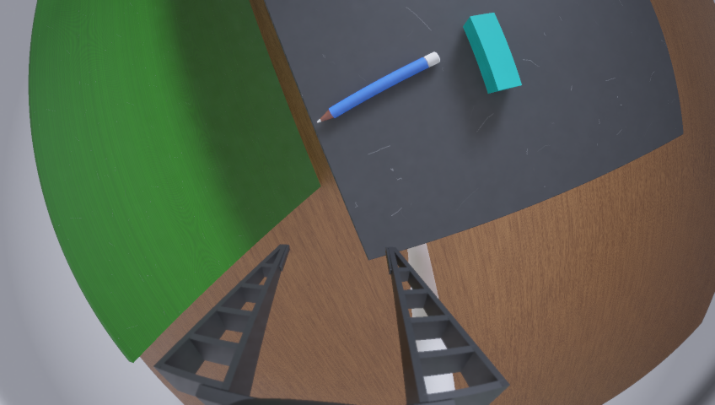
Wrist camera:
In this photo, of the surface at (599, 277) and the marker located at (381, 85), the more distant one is the surface at (599, 277).
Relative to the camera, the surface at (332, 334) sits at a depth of 62.1 in.
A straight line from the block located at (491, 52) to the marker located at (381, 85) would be 4.5 in long.
